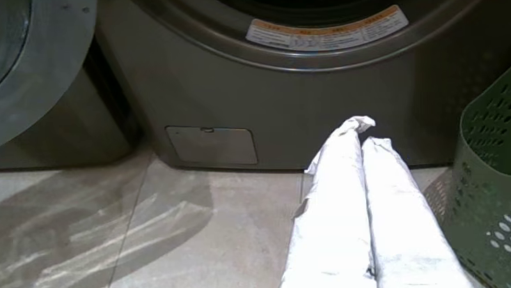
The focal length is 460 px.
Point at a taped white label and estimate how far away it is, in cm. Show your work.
Pixel: (279, 36)
Edges: (248, 39), (408, 23)
Span in pixels = √((408 − 248)² + (39 − 23)²) = 161 px
Actual span ≈ 24.1 cm
Depth = focal length × actual span ÷ span in pixels = 460 × 24.1 ÷ 161 = 68.9 cm
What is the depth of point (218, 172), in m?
0.94
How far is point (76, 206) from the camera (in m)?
0.90
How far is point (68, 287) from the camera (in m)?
0.81
